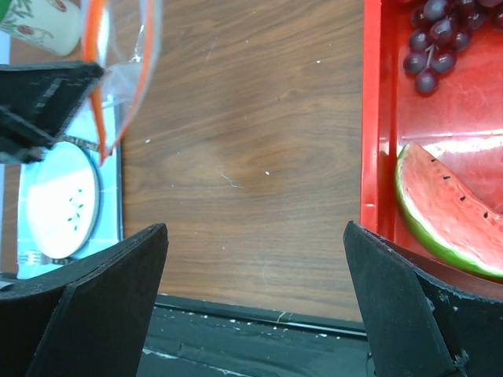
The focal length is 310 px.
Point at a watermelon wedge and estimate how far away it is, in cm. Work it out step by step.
Position in the image: (444, 213)
Edges: (424, 246), (471, 192)
Span in pixels = sqrt((471 - 424)**2 + (246 - 192)**2) = 72 px
Real span ~ 6.2 cm
Distance = focal length * real span / span in pixels = 310 * 6.2 / 72 = 26.7 cm
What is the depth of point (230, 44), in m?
0.41
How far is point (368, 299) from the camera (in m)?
0.12
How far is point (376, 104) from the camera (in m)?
0.24
